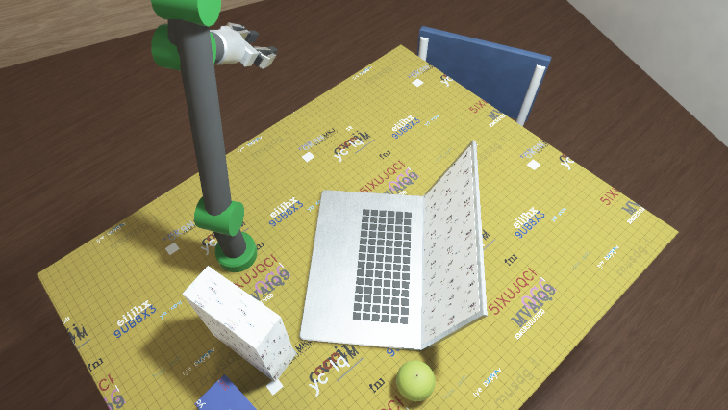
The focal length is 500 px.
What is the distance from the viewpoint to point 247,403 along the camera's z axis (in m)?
0.84

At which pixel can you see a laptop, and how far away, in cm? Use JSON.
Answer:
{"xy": [398, 265], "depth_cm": 106.5}

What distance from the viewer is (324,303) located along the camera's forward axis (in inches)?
40.09

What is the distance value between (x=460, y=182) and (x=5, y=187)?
2344mm

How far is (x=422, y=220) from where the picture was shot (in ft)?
3.69

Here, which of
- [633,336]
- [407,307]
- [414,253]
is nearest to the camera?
[407,307]

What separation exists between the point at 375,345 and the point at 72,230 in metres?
1.82

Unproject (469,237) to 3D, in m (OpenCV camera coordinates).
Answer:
(0.188, 0.057, 0.896)

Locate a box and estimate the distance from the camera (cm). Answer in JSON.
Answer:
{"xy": [241, 322], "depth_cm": 79.1}

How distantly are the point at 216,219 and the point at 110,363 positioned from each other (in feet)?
1.20

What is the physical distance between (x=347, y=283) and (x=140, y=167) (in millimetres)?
1744

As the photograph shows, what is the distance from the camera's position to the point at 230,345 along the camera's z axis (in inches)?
37.49

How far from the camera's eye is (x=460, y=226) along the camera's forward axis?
3.092ft

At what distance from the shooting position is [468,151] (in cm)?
99.0

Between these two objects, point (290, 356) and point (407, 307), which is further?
point (407, 307)

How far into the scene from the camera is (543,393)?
182.6 centimetres

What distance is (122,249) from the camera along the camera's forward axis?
109.9cm

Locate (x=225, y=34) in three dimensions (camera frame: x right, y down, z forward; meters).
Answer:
(-0.232, -0.286, 0.812)

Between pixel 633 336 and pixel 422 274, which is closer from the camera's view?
pixel 422 274
